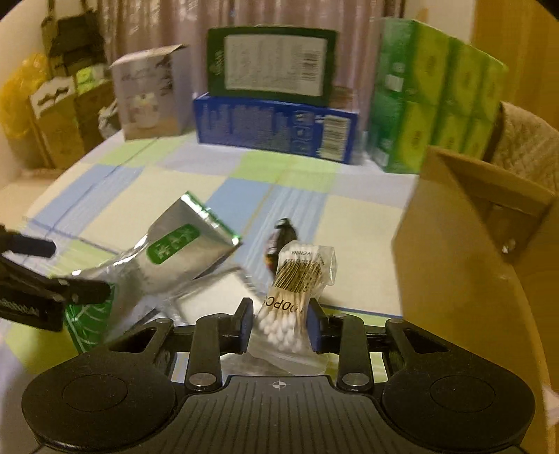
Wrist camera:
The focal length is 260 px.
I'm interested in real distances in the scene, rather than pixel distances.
distance pixel x=191, y=198 and pixel x=251, y=271

0.11 m

Give me the depth of pixel x=369, y=147.

0.44 m

Distance of pixel x=168, y=44 relative to pixel x=357, y=145?

1.42 m

How far does pixel x=416, y=171 lie from the point of view of this shot?

0.41 m

